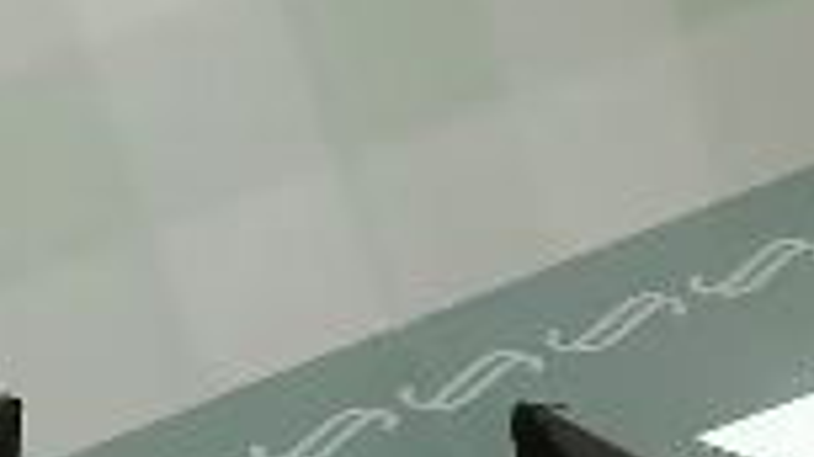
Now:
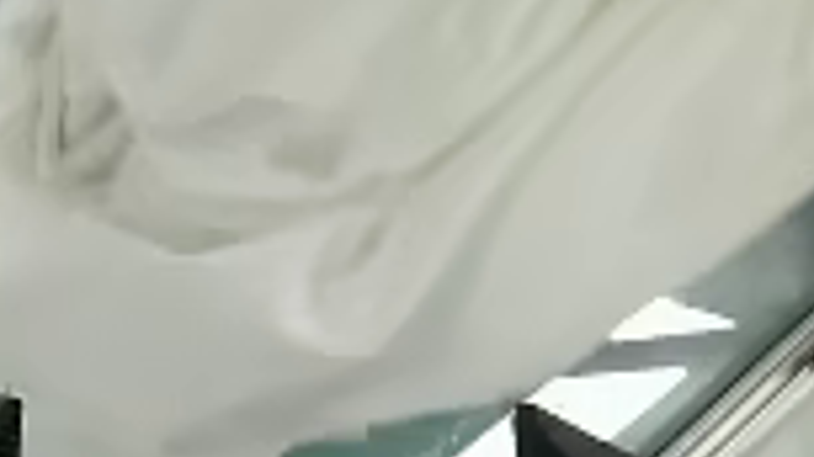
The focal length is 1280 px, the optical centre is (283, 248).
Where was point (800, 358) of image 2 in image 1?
out of view
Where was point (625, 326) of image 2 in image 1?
out of view
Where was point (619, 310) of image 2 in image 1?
out of view
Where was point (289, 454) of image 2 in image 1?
out of view
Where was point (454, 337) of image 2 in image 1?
out of view
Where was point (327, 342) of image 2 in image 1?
out of view
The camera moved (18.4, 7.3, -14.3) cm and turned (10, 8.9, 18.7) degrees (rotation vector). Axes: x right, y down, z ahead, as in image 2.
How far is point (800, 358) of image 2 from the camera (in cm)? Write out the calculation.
Same point in image 1: out of view, so can't triangulate
Estimated depth ≈ 57.9 cm
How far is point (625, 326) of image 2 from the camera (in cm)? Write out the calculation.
Same point in image 1: out of view, so can't triangulate
Estimated depth ≈ 54.7 cm
